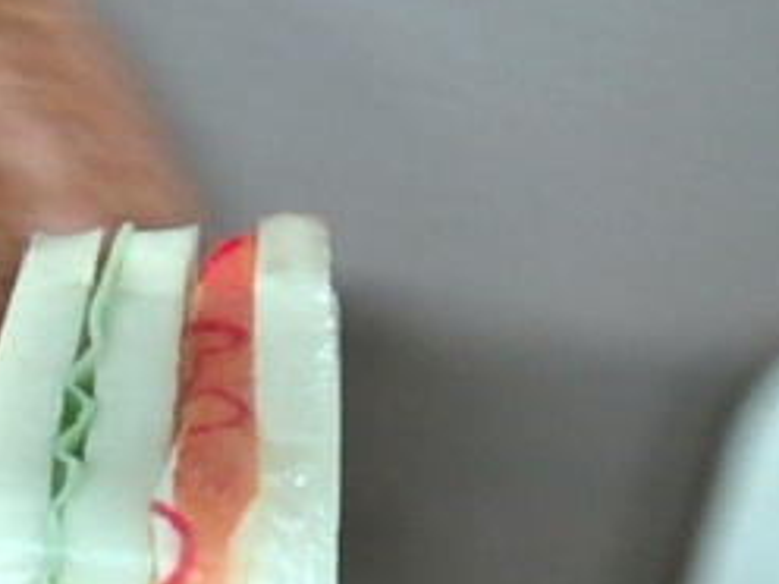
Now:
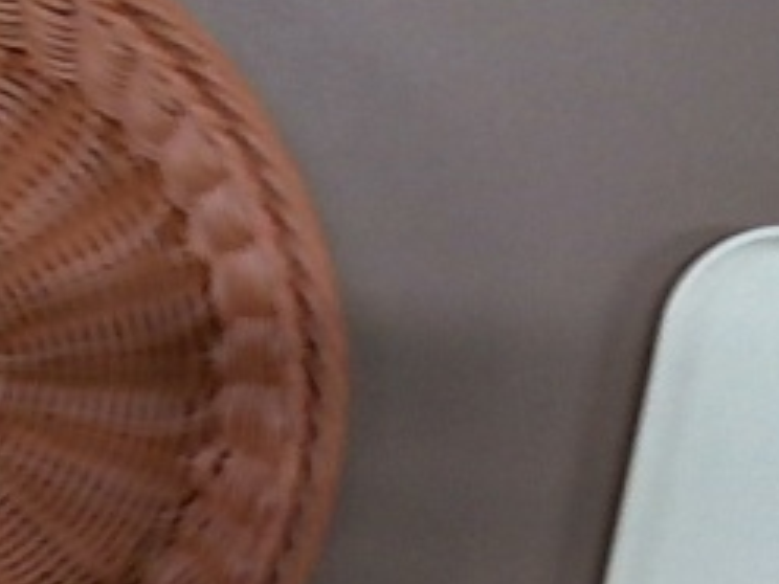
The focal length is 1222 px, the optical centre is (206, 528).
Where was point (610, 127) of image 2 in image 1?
[677, 145]
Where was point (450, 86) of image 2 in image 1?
[438, 73]
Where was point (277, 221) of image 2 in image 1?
hidden
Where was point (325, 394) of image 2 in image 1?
hidden
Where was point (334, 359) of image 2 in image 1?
hidden
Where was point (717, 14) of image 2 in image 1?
out of view
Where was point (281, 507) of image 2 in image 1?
out of view
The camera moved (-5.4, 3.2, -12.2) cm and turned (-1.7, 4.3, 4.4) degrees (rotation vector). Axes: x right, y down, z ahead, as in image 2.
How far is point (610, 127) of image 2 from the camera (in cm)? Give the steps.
Match in image 1: (677, 145)
Lens distortion: small
With the camera's turn undone = (677, 145) rotated by (1.7, -4.3, -4.4) degrees = (547, 84)
Shift in x = 547 − 610 = -63 px
Pixels from centre = 547 − 206 = 341 px
Depth = (focal length × move right − pixels from centre × move ahead) / shift = (1222 × (-5.4) − 341 × (-12.2)) / (-63) = (-6598.8 − (-4160.2)) / (-63) = -2438.6 / (-63) = 38.7 cm
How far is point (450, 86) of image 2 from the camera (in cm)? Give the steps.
Match in image 1: (438, 73)
Lens distortion: small
With the camera's turn undone = (438, 73) rotated by (1.7, -4.3, -4.4) degrees = (310, 23)
Shift in x = 310 − 450 = -140 px
Pixels from centre = 310 − 206 = 104 px
Depth = (focal length × move right − pixels from centre × move ahead) / shift = (1222 × (-5.4) − 104 × (-12.2)) / (-140) = (-6598.8 − (-1268.8)) / (-140) = -5330 / (-140) = 38.1 cm
